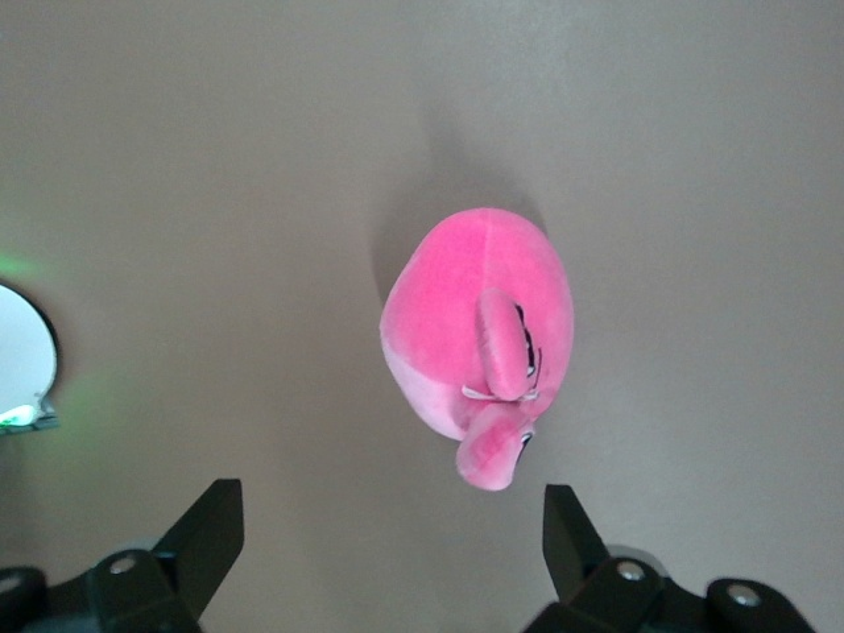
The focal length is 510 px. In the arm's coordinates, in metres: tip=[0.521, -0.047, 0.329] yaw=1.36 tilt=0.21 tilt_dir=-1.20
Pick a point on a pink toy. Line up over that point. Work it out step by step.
Pink toy: pixel (479, 317)
Going straight down, the gripper lands at: (454, 367)
Error right in the picture ≈ 0.018 m
Error up in the picture ≈ 0.038 m
Picture right, in the arm's axes = (cos(yaw), sin(yaw)) = (cos(1.36), sin(1.36)) = (0.209, 0.978)
Picture up, in the arm's axes = (-sin(yaw), cos(yaw)) = (-0.978, 0.209)
Move = error right * picture right + error up * picture up = 0.018 * (0.209, 0.978) + 0.038 * (-0.978, 0.209) = (-0.033, 0.026) m
New position = tip + move = (0.521, -0.047) + (-0.033, 0.026) = (0.488, -0.021) m
Length of the move = sqrt((-0.033)^2 + 0.026^2) = 0.042 m
Lined up already (within 0.02 m)? 0.042 >= 0.02, so no
